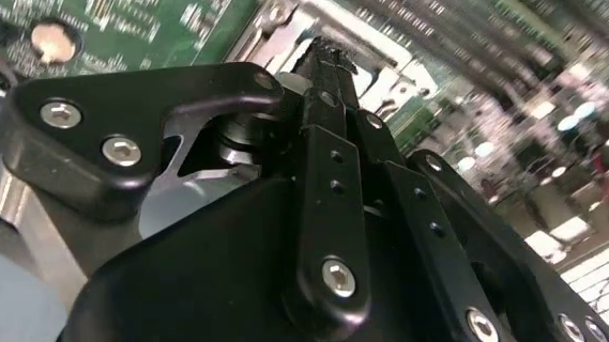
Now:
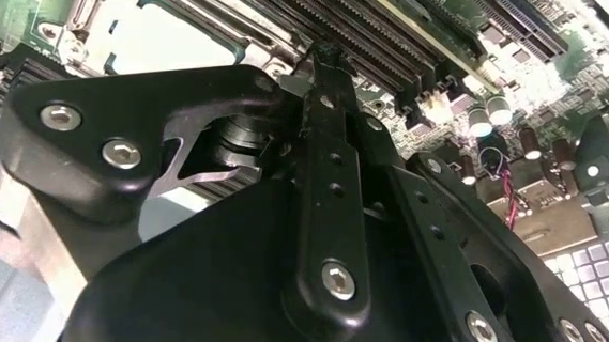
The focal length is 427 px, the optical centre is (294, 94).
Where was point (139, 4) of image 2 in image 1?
[297, 41]
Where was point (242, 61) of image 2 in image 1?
[374, 84]
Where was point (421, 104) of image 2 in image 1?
[524, 104]
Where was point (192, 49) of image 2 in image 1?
hidden
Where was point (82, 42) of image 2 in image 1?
hidden
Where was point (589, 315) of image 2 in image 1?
on the gripper
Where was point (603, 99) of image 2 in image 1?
out of view
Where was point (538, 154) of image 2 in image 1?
out of view
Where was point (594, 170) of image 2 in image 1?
out of view
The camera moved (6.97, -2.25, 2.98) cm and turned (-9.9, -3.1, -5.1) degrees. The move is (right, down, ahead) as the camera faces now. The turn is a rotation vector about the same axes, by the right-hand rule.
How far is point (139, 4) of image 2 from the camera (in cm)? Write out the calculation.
In image 1: (297, 41)
Lens distortion: small
Without the rotation = (297, 41) rotated by (9.9, 3.1, 5.1) degrees = (329, -35)
Disparity in x = 329 - 139 = 190 px
Pixels from centre = 329 - 294 = 35 px
Depth = (focal length · move right - pixels from centre · move ahead) / disparity = (427 · 6.97 - 35 · 2.98) / 190 = (2976.19 - 104.3) / 190 = 2871.89 / 190 = 15.1 cm
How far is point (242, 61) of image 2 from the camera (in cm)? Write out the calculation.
In image 1: (374, 84)
Lens distortion: small
Without the rotation = (374, 84) rotated by (9.9, 3.1, 5.1) degrees = (404, 17)
Disparity in x = 404 - 242 = 162 px
Pixels from centre = 404 - 294 = 110 px
Depth = (focal length · move right - pixels from centre · move ahead) / disparity = (427 · 6.97 - 110 · 2.98) / 162 = (2976.19 - 327.8) / 162 = 2648.39 / 162 = 16.3 cm
